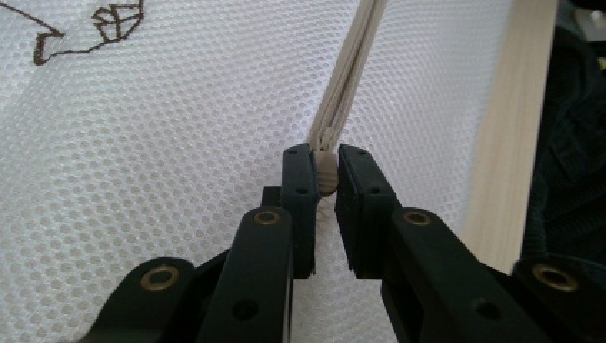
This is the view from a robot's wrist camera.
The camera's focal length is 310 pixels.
distance from camera to the spot at pixel <346, 146> (millimetres): 110
the spot at pixel <16, 220> camera distance (millimetres): 114
closer: the spot at pixel <376, 209> or the spot at pixel <103, 140>: spot at pixel <376, 209>
distance from camera to the spot at pixel <30, 185> (millimetres): 117
lens-to-spot at pixel <129, 139> distance (millimetres): 129
